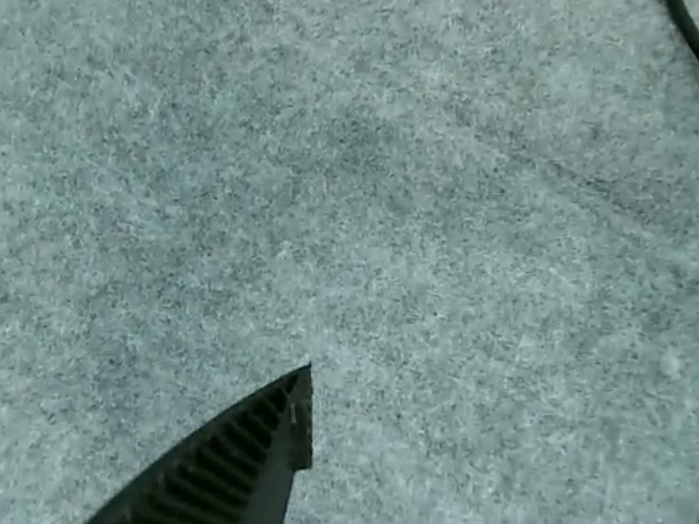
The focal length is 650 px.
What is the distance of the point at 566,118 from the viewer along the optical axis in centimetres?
20.4

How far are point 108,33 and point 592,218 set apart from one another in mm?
171

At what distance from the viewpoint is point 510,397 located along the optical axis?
0.192 meters

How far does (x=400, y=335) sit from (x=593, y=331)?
0.057 m

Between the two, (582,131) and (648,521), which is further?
(582,131)

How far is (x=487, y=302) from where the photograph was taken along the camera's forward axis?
7.78 inches

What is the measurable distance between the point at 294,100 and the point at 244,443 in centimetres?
13.5

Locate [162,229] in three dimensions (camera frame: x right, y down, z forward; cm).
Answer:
(-6.1, -1.1, 21.2)

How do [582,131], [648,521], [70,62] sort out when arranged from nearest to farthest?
[648,521], [582,131], [70,62]

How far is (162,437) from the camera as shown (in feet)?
0.661

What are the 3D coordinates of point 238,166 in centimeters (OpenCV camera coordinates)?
(-3.6, -3.1, 21.3)

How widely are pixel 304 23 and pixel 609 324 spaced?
0.447ft

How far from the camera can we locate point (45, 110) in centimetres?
22.3

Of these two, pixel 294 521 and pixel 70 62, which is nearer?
pixel 294 521

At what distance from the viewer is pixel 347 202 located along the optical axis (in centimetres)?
20.7

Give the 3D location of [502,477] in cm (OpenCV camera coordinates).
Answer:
(4.5, 6.3, 18.8)

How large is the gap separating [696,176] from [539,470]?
0.099m

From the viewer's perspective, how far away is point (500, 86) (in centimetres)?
20.8

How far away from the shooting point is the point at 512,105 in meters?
0.207

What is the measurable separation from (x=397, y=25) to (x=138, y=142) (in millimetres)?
94

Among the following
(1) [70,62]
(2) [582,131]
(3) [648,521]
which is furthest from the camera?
(1) [70,62]

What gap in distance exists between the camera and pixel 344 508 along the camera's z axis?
192mm

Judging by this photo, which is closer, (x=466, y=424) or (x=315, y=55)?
(x=466, y=424)
